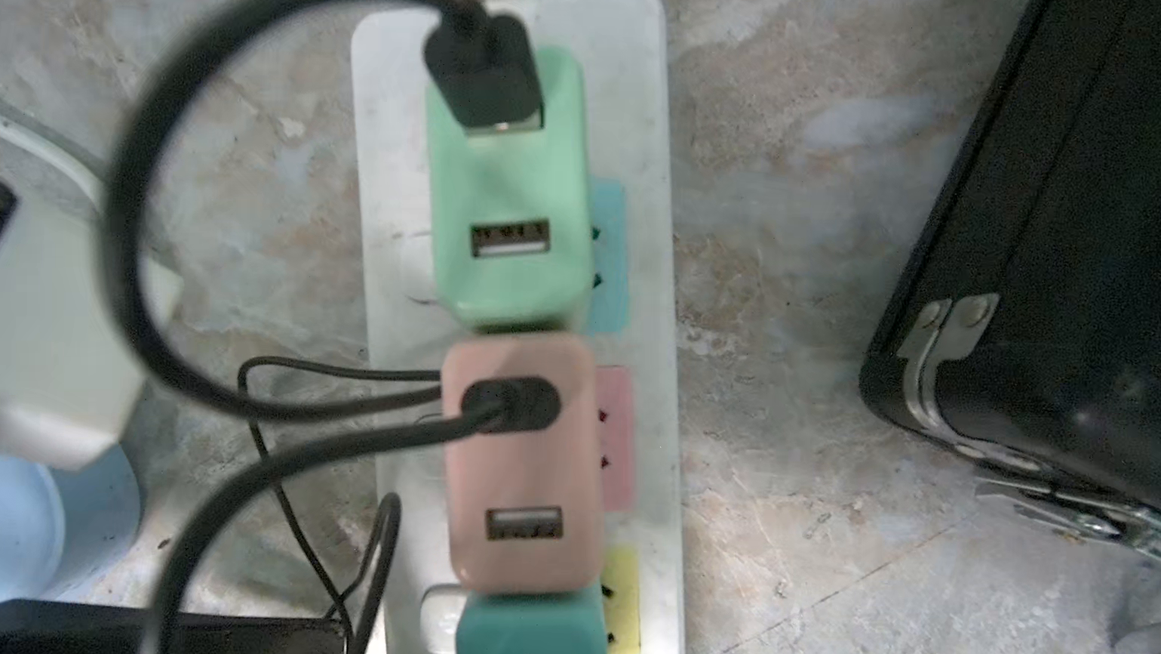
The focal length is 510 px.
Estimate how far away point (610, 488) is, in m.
0.126
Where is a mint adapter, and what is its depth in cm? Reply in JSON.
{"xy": [502, 182], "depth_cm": 7.9}
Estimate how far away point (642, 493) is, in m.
0.126
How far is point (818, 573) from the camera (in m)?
0.154
